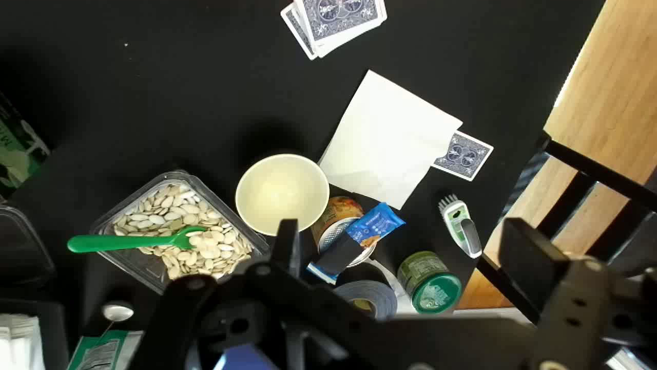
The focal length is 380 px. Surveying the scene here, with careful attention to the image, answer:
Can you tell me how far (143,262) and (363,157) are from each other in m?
0.32

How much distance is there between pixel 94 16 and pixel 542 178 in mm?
1879

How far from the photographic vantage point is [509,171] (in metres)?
0.63

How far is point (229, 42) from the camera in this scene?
16.74 inches

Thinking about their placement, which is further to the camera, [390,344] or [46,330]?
[46,330]

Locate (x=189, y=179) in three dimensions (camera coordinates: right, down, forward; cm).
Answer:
(-15.8, -0.9, 41.9)

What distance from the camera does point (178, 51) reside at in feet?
1.37

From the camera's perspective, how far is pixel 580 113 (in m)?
1.57

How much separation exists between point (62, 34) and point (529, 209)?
195.3 cm

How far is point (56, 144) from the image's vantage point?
432 mm

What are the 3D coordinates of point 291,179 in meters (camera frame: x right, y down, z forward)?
(-0.051, -0.011, 0.484)

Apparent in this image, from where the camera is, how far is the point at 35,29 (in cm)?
37.5

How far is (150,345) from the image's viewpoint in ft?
0.28

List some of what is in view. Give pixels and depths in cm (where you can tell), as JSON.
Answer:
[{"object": "cream bowl", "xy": [282, 192], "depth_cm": 48.6}, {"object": "green-lidded jar", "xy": [436, 293], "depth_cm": 62.8}, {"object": "clear lunchbox", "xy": [215, 201]}, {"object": "blue wrapper", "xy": [377, 225], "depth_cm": 51.4}, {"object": "green spoon", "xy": [123, 242], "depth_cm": 42.2}]

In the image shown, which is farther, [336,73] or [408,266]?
[408,266]

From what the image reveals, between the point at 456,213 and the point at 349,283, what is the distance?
0.21 metres

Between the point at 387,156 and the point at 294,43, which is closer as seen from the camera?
the point at 294,43

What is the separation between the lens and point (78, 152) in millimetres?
442
